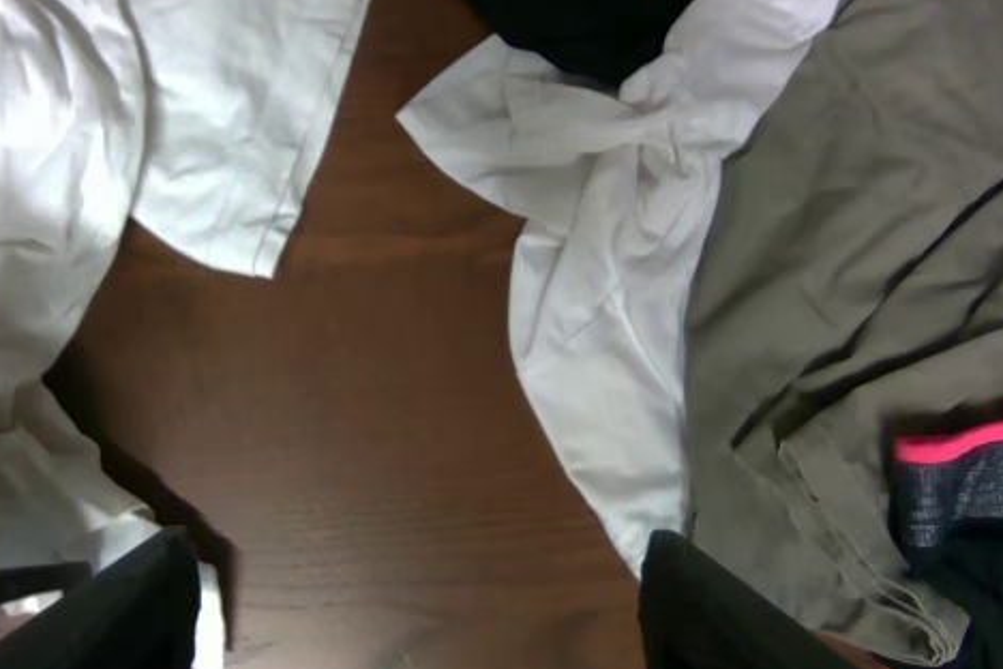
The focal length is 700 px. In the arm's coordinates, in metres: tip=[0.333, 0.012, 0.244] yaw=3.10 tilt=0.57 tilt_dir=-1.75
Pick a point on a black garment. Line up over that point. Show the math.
Black garment: pixel (571, 9)
Where the gripper would land: (376, 465)
Error right in the image ≈ 0.097 m
Error up in the image ≈ 0.236 m
Image right, in the arm's axes = (cos(yaw), sin(yaw)) = (cos(3.10), sin(3.10)) = (-0.999, 0.042)
Image up, in the arm's axes = (-sin(yaw), cos(yaw)) = (-0.042, -0.999)
Move = error right × image right + error up × image up = 0.097 × (-0.999, 0.042) + 0.236 × (-0.042, -0.999) = (-0.107, -0.232) m
Goal = tip + move = (0.333, 0.012) + (-0.107, -0.232) = (0.226, -0.220) m
Distance to move = √((-0.107)² + (-0.232)²) = 0.255 m
Lined up before the move (within 0.02 m)? 0.255 ≥ 0.02, so no
